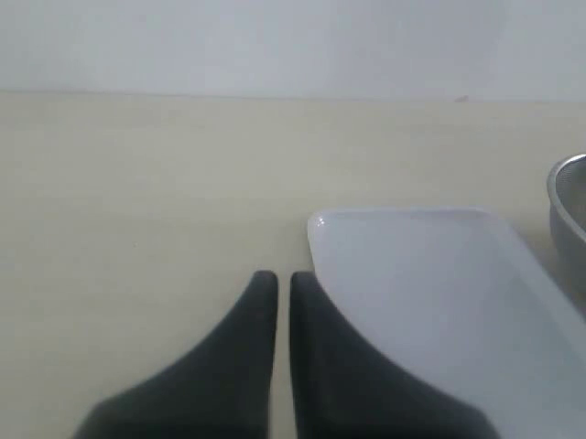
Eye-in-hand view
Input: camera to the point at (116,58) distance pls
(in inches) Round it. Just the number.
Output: 27
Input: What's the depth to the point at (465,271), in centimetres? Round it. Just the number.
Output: 40
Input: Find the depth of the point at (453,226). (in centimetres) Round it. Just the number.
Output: 46
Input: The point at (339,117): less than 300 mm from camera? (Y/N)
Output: N
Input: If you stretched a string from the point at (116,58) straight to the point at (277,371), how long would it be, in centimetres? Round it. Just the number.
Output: 56
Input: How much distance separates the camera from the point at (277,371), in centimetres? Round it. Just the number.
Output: 31
